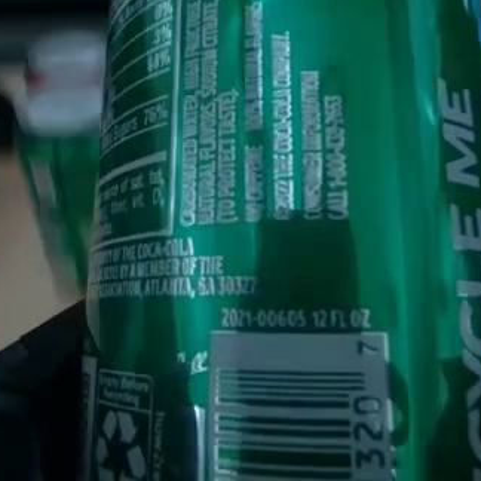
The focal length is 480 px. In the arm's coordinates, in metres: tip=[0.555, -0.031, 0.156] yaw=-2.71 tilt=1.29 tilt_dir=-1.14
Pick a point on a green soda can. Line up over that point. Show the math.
Green soda can: at (305, 352)
Spot straight below the gripper: (268, 297)
Error right in the image ≈ -0.001 m
Error up in the image ≈ -0.041 m
Image right, in the arm's axes = (cos(yaw), sin(yaw)) = (cos(-2.71), sin(-2.71)) = (-0.908, -0.418)
Image up, in the arm's axes = (-sin(yaw), cos(yaw)) = (0.418, -0.908)
Move = error right × image right + error up × image up = -0.001 × (-0.908, -0.418) + (-0.041) × (0.418, -0.908) = (-0.016, 0.038) m
New position = tip + move = (0.555, -0.031) + (-0.016, 0.038) = (0.539, 0.007) m
Length of the move = √((-0.016)² + 0.038²) = 0.041 m
Lined up before moving (within 0.02 m)? 0.041 ≥ 0.02, so no
